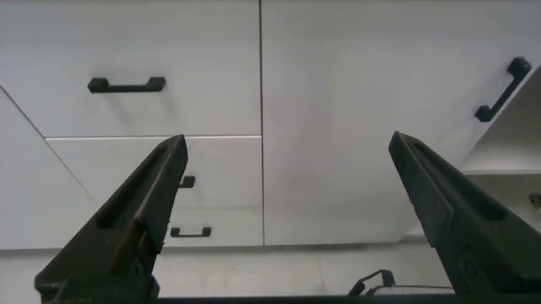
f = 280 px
Q1. Figure out whether the spot at pixel (303,242) or the spot at pixel (336,61) is nearer the camera.
A1. The spot at pixel (336,61).

Q2. depth of the spot at pixel (357,160)
A2. 51.3 cm.

Q3. At what distance from the camera does the spot at pixel (119,172) appear?
A3. 51.0 cm.

Q4. Is the separation between the spot at pixel (43,192) and the camera under 100 cm?
A4. Yep.

Q5. What's the camera depth reading for the spot at pixel (414,112)?
A5. 43.3 cm.

Q6. From the spot at pixel (43,192), how far is the spot at pixel (183,261)?
A6. 42.8 cm.

Q7. What is the depth value of the spot at pixel (183,261)?
A7. 83.8 cm.

